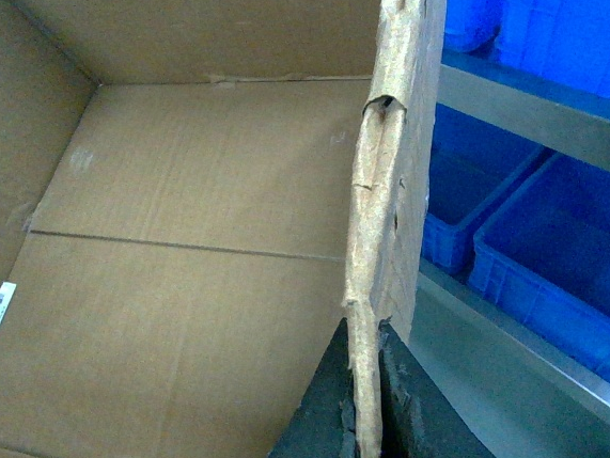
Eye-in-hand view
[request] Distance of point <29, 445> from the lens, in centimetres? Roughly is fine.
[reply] 28 cm
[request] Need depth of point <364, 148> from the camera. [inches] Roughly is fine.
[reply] 3 in
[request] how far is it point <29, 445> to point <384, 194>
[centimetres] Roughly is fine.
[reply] 31 cm
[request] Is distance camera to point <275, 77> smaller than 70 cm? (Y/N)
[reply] Y
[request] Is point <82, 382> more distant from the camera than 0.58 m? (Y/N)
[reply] N
